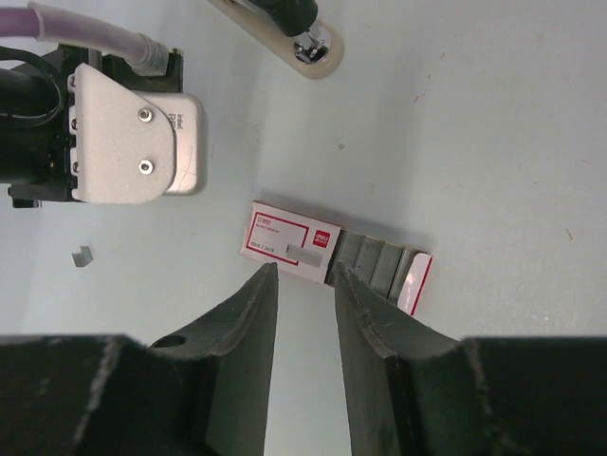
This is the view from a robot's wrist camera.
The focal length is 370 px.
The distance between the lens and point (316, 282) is 24.9 cm.
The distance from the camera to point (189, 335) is 7.8 cm.
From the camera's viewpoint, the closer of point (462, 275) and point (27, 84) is point (27, 84).
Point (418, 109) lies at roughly 23.9 cm from the camera.
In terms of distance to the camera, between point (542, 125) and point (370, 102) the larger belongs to point (370, 102).
